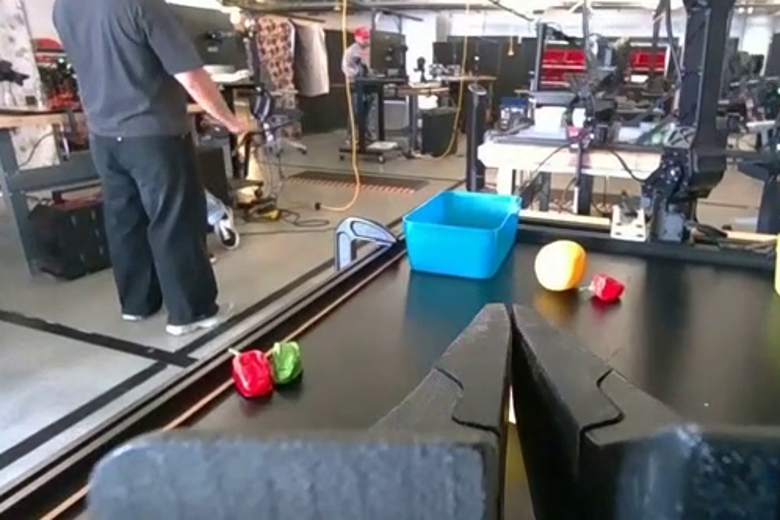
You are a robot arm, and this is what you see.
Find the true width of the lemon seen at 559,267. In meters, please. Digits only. 0.056
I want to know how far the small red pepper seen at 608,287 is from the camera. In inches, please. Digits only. 21.8
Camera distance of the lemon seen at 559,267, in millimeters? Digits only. 564
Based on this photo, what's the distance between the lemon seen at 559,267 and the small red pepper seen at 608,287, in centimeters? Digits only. 5.7
